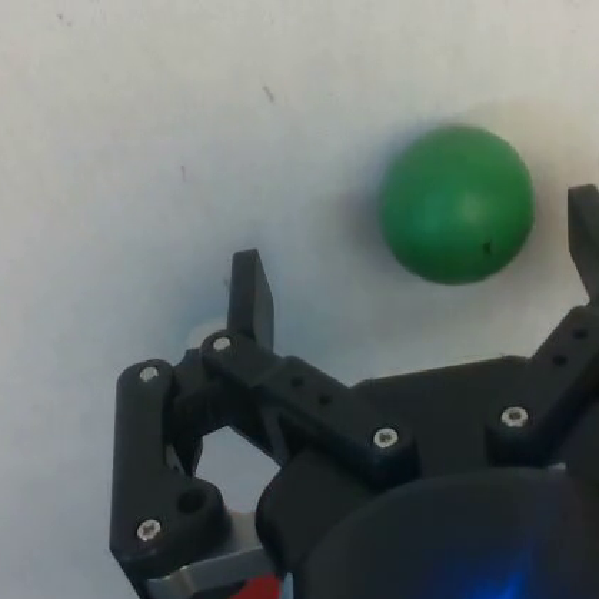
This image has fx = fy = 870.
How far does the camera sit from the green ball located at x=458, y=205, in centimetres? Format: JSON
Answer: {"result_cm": 22.7}
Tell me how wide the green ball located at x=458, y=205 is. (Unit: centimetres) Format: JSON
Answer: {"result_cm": 4.2}
